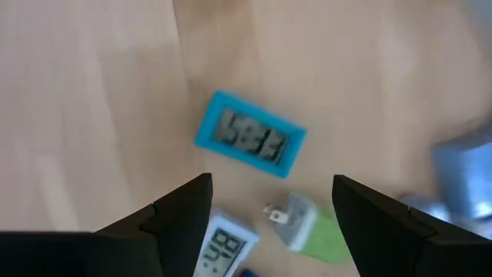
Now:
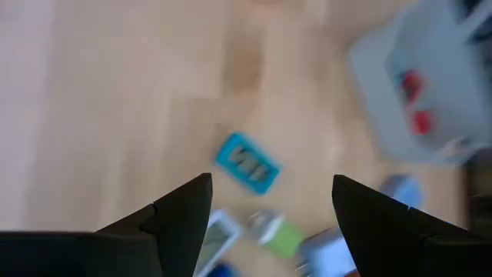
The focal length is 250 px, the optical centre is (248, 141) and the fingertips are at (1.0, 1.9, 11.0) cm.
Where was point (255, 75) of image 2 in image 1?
out of view
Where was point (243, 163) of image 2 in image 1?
[241, 138]
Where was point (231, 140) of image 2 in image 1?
[212, 105]
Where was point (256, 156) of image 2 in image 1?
[258, 120]
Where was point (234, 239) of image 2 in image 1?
[250, 247]
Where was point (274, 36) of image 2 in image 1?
out of view
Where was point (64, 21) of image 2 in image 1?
out of view
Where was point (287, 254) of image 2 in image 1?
[332, 259]
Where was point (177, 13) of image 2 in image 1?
out of view
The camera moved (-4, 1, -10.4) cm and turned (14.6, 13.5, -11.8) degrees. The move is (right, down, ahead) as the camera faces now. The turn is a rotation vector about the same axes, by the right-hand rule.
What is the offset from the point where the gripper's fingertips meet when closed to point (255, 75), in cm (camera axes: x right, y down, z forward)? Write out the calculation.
Same point in image 1: out of view, so can't triangulate
Estimated depth ≈ 28.1 cm
Right of the camera = (x - centre x) × depth / focal length = (255 - 248) × 28.1 / 250 = 0.8 cm
Down from the camera = (y - centre y) × depth / focal length = (75 - 141) × 28.1 / 250 = -7.4 cm
From the fingertips = (right, down, depth) - fingertips = (0.8, -7.4, 28.1) - (1.0, 1.9, 11.0) = (-0.2, -9.3, 17.1) cm
Between the fingers? no
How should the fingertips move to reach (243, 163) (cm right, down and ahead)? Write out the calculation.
Same point in image 1: (241, 138)
Lens distortion: small
With the camera's turn undone = (241, 138) rotated by (-14.6, -13.5, 11.8) degrees = (173, 196)
Parallax in x = 173 - 243 = -70 px
Pixels from centre = 173 - 248 = -75 px
Depth = (focal length × move right - pixels from centre × move ahead) / parallax = (250 × (-4) - (-75) × (-10.4)) / (-70) = (-1000 - 780) / (-70) = -1780 / (-70) = 25.4 cm
Right of the camera = (x - centre x) × depth / focal length = (243 - 248) × 25.4 / 250 = -0.5 cm
Down from the camera = (y - centre y) × depth / focal length = (163 - 141) × 25.4 / 250 = 2.2 cm
From the fingertips = (right, down, depth) - fingertips = (-0.5, 2.2, 25.4) - (1.0, 1.9, 11.0) = (-1.5, 0.3, 14.4) cm
Between the fingers? no
